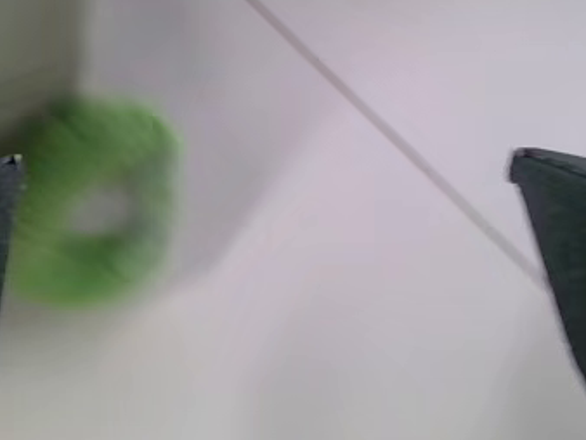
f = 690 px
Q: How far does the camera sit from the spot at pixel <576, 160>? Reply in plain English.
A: From the viewpoint of this photo, the spot at pixel <576, 160> is 9.6 cm away.
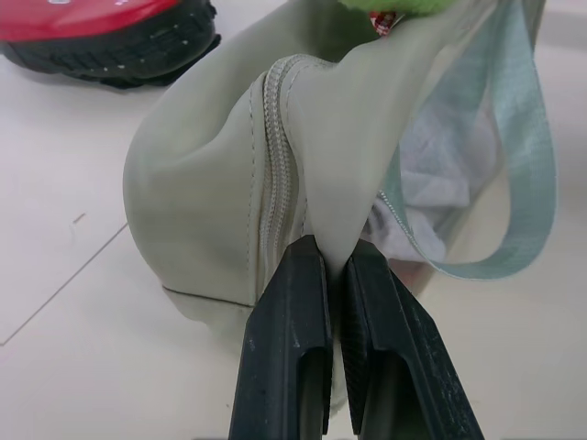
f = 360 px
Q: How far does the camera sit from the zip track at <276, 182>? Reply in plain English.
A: From the viewpoint of this photo, the zip track at <276, 182> is 9.8 cm away.
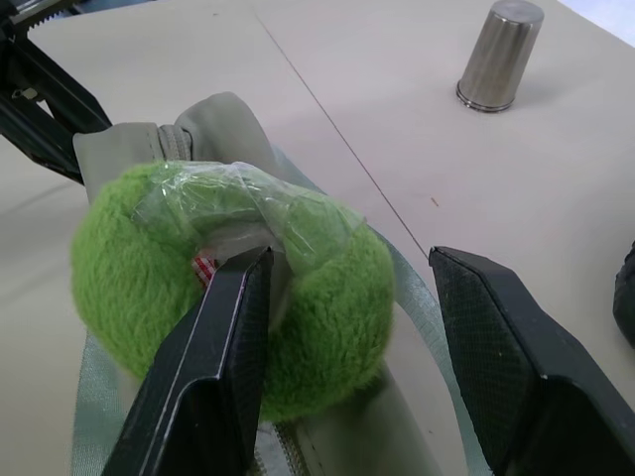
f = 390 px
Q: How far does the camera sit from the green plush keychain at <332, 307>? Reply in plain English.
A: From the viewpoint of this photo, the green plush keychain at <332, 307> is 9.0 cm away.
